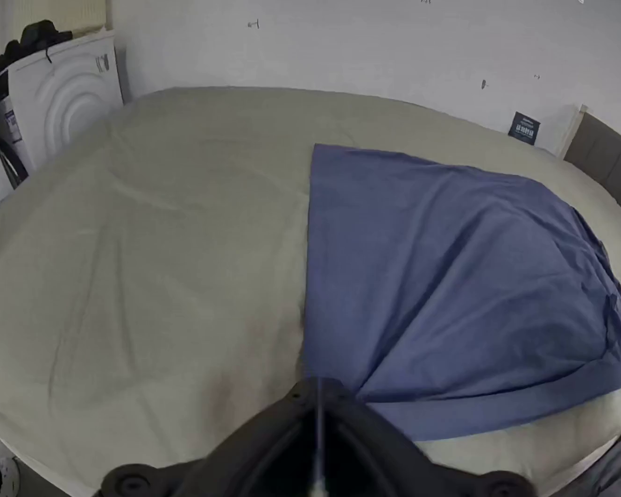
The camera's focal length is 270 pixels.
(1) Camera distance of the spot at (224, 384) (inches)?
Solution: 6.8 inches
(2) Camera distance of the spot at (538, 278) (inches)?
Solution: 10.6 inches
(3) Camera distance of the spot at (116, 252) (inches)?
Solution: 10.0 inches
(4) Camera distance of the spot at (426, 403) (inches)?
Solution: 6.5 inches
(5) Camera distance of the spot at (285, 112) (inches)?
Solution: 24.4 inches
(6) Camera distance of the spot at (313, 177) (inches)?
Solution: 14.8 inches
